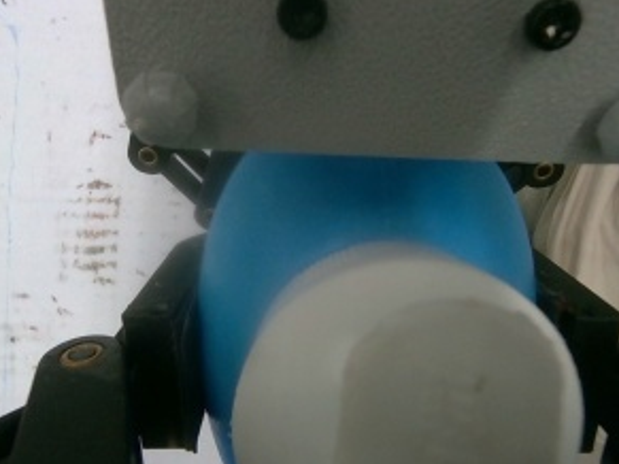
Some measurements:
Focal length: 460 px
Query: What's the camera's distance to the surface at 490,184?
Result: About 8.3 centimeters from the camera.
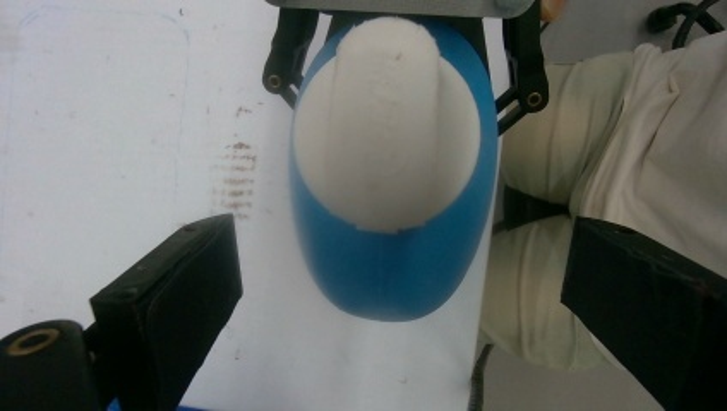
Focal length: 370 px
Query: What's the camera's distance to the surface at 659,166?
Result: About 36.9 centimeters from the camera.
